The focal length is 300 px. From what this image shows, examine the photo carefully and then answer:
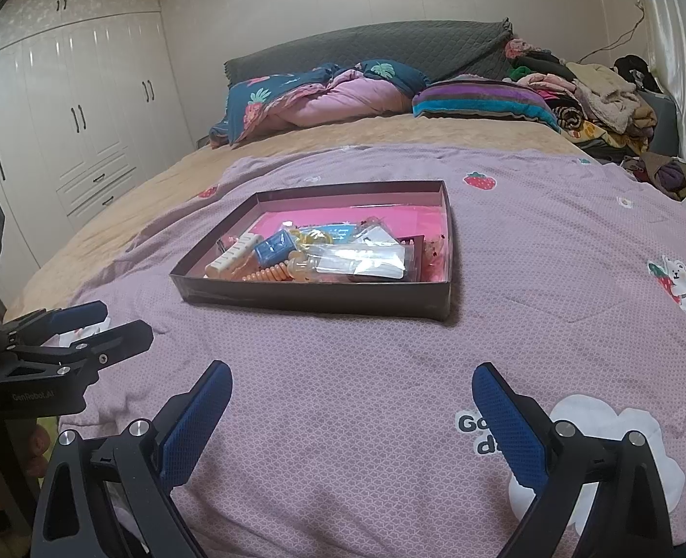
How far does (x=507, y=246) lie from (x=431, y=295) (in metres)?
0.143

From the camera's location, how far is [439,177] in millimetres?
485

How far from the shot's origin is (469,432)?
15.8 cm

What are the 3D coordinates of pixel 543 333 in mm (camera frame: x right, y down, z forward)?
(162, 44, 198)

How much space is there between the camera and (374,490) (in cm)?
14.1

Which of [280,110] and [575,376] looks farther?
[280,110]

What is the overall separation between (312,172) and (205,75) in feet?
8.273

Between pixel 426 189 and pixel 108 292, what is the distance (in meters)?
0.528

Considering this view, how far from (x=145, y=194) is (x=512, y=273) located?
4.207ft

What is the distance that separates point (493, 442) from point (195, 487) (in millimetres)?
200

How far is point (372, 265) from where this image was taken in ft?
0.784

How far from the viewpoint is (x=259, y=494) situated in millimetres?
147

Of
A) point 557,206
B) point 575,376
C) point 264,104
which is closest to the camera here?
point 575,376

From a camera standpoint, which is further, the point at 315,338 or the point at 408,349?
the point at 315,338

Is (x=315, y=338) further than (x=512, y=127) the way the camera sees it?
No

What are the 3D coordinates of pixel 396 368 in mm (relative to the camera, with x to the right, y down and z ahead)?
(39, 66, 210)

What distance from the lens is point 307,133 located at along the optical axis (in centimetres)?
114.7

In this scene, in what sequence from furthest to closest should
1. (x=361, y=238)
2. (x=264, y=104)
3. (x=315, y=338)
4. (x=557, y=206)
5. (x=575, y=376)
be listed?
(x=264, y=104) > (x=557, y=206) > (x=361, y=238) > (x=315, y=338) > (x=575, y=376)

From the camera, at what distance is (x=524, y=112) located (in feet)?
2.947

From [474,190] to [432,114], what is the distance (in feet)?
2.745

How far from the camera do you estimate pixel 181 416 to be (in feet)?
0.237

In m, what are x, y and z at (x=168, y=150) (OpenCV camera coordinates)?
(-1.660, -1.214, 2.280)

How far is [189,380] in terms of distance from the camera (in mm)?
229
